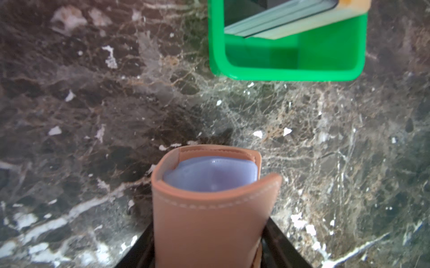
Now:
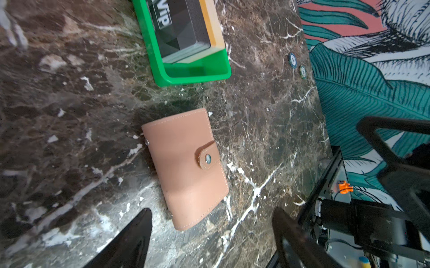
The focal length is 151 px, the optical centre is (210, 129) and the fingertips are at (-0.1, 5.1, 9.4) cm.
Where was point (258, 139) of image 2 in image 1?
[359, 187]
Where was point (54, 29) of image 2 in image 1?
out of view
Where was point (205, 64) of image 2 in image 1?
[304, 43]
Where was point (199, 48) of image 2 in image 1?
[308, 9]
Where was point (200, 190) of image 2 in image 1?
out of view
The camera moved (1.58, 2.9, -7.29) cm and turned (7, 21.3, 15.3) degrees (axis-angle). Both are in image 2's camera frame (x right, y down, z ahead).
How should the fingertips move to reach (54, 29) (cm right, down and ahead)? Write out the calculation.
In image 1: out of view, so can't triangulate
Depth by eye ≈ 12.7 cm
Right of the camera ≈ -13.2 cm
Down from the camera ≈ -7.9 cm
From the fingertips = (right, down, depth) - fingertips = (-13.2, -7.9, 12.7) - (-0.1, 5.1, 9.4) = (-13.1, -13.0, 3.3) cm
If I closed now, would that point be between the fingertips? no
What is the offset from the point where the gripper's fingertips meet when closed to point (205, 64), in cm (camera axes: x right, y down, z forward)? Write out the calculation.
In image 1: (304, 43)
Lens distortion: small, but non-square pixels can throw off triangulation
Depth by eye ≈ 21.5 cm
Right of the camera ≈ -0.8 cm
Down from the camera ≈ -8.7 cm
From the fingertips = (right, down, depth) - fingertips = (-0.8, -8.7, 21.5) - (-0.1, 5.1, 9.4) = (-0.7, -13.8, 12.1) cm
If I closed now, would that point be between the fingertips? no
